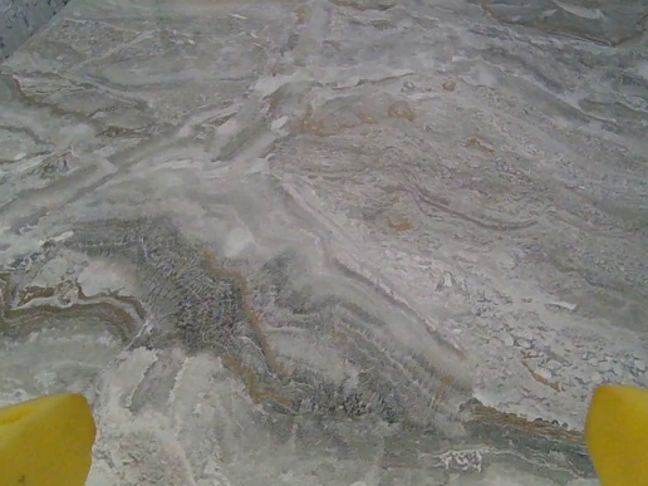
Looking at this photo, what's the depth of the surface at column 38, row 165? 23.1 centimeters
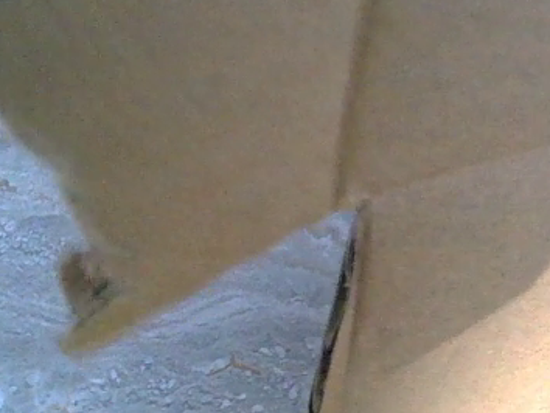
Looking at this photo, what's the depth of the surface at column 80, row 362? 23.0 centimeters
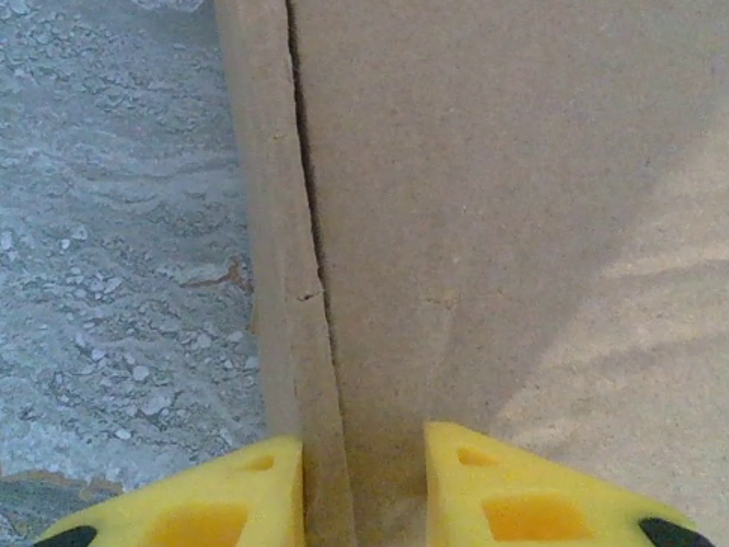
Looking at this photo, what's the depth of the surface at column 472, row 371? 13.3 centimeters
